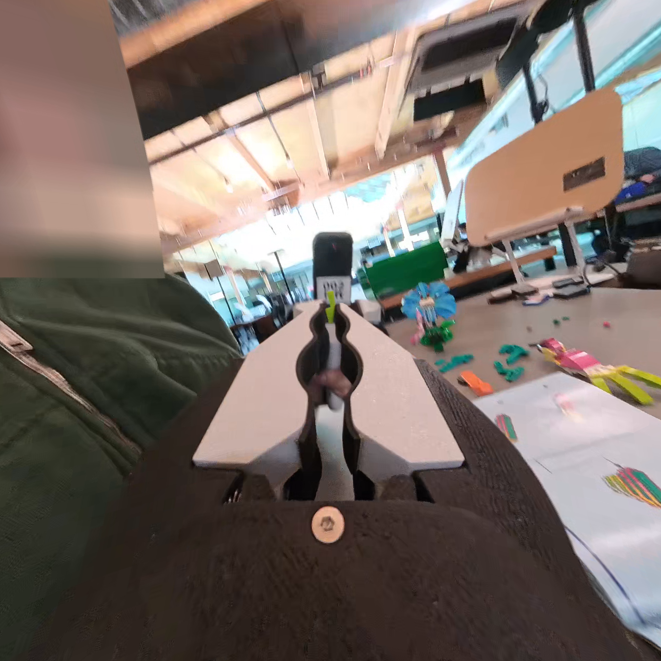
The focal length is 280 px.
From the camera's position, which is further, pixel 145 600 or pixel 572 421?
pixel 572 421

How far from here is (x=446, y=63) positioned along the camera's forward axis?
782mm

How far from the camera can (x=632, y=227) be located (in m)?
1.935

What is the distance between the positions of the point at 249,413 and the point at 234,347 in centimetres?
27.4

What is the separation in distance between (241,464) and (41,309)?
0.222 m

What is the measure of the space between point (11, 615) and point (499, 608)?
6.16 inches

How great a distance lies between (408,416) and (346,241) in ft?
0.844

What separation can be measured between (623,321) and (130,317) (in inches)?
23.43

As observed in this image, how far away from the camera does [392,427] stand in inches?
2.84

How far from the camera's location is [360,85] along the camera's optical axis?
12.588ft

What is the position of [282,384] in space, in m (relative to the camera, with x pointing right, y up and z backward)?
(-0.015, -0.017, -0.085)

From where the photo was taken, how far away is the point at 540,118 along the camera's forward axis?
80.2 centimetres

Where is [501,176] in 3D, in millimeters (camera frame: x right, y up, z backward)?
(441, 397, -726)

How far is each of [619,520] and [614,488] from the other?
2.5 centimetres

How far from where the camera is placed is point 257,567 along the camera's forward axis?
4.5cm

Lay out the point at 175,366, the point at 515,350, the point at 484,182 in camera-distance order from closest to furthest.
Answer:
the point at 175,366 → the point at 515,350 → the point at 484,182

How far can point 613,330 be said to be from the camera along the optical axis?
375mm

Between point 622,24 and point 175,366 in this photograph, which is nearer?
point 175,366

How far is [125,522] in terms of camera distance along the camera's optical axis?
0.054m

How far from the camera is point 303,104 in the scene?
12.345ft

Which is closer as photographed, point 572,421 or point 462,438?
point 462,438

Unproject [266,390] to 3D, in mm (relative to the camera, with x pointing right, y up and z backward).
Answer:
(-19, -18, -84)

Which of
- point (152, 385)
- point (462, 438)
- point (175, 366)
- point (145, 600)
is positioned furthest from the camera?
point (175, 366)
